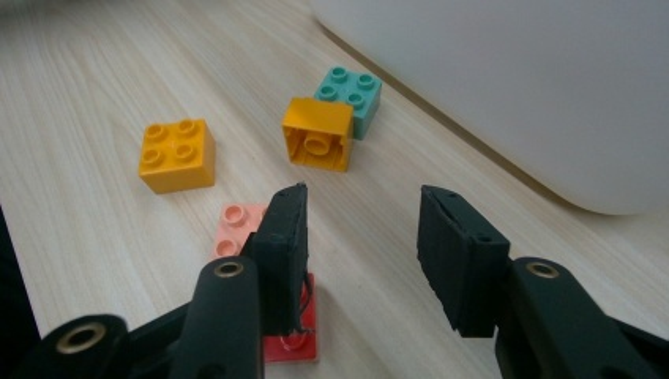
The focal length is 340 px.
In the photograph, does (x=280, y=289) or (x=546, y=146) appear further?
(x=546, y=146)

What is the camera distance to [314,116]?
0.536 feet

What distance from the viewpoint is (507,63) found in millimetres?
140

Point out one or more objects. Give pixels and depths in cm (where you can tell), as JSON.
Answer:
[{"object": "red brick", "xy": [295, 341]}, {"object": "orange brick", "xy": [316, 133], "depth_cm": 16.7}, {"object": "studs-up teal brick", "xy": [352, 89], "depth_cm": 18.9}, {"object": "pink brick", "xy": [239, 229], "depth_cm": 14.7}]

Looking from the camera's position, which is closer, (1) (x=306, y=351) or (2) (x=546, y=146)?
(1) (x=306, y=351)

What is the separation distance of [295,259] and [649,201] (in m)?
0.15

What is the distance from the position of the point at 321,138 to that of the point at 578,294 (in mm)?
125

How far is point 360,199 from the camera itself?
175mm

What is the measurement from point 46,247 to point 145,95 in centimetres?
10.5

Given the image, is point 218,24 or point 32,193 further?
point 218,24

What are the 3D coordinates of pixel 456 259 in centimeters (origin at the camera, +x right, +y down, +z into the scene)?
(2.8, 1.6, 7.7)

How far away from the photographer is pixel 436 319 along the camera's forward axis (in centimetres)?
14.4

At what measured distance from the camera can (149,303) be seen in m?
0.15

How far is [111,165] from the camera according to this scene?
0.628 feet

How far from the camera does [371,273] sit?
0.15m

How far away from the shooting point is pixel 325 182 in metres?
0.18

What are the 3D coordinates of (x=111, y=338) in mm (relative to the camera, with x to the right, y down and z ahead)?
(-36, 24, 55)

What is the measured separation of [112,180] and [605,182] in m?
0.24
